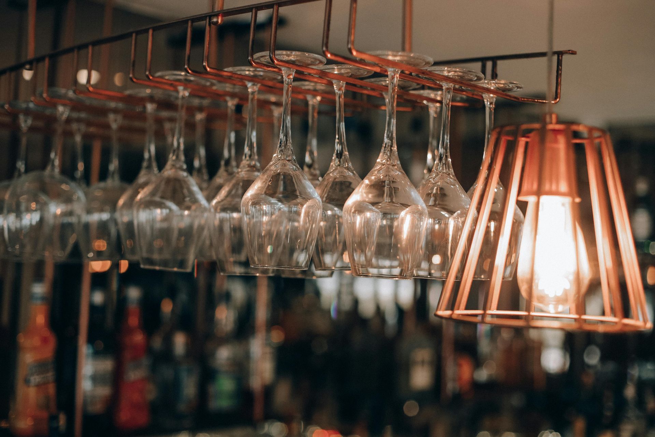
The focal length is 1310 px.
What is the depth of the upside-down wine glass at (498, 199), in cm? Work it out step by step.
Opposite edges: (502, 80), (505, 279)
True span ≈ 20.9 cm
Span in the image = √((505 − 502)² + (279 − 80)²) = 199 px
Distance from the camera = focal length × true span / span in the image = 1310 × 20.9 / 199 = 137.6 cm
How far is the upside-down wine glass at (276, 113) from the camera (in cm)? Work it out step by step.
Opposite edges: (258, 92), (276, 144)
True span ≈ 6.8 cm
Span in the image = √((276 − 258)² + (144 − 92)²) = 55 px
Distance from the camera = focal length × true span / span in the image = 1310 × 6.8 / 55 = 162.0 cm
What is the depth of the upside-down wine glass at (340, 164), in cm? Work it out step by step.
Opposite edges: (348, 64), (339, 269)
True span ≈ 22.1 cm
Span in the image = √((348 − 339)² + (269 − 64)²) = 205 px
Distance from the camera = focal length × true span / span in the image = 1310 × 22.1 / 205 = 141.2 cm
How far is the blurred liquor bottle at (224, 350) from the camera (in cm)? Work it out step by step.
Opposite edges: (225, 291), (225, 425)
True span ≈ 30.9 cm
Span in the image = 425 − 291 = 134 px
Distance from the camera = focal length × true span / span in the image = 1310 × 30.9 / 134 = 302.1 cm
